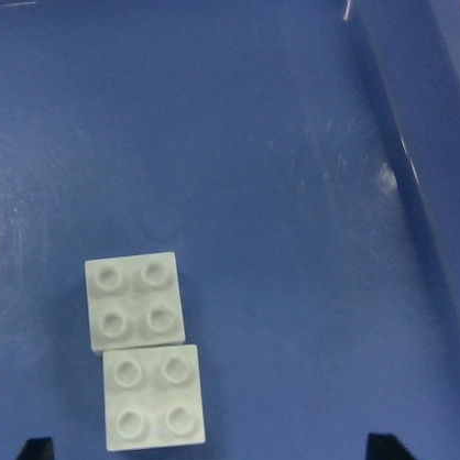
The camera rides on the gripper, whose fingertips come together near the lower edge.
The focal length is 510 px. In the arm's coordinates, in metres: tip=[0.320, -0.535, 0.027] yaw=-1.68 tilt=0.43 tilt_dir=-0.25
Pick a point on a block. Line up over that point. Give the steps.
Block: pixel (151, 384)
Where the gripper would land: (198, 446)
Gap right in the image ≈ -0.017 m
Gap up in the image ≈ 0.020 m
Image right, in the arm's axes = (cos(yaw), sin(yaw)) = (cos(-1.68), sin(-1.68)) = (-0.109, -0.994)
Image up, in the arm's axes = (-sin(yaw), cos(yaw)) = (0.994, -0.109)
Move = gap right * image right + gap up * image up = -0.017 * (-0.109, -0.994) + 0.020 * (0.994, -0.109) = (0.022, 0.015) m
Target = tip + move = (0.320, -0.535) + (0.022, 0.015) = (0.342, -0.520) m
Distance to move = sqrt(0.022^2 + 0.015^2) = 0.027 m
Lined up before moving (within 0.02 m)? 0.027 >= 0.02, so no
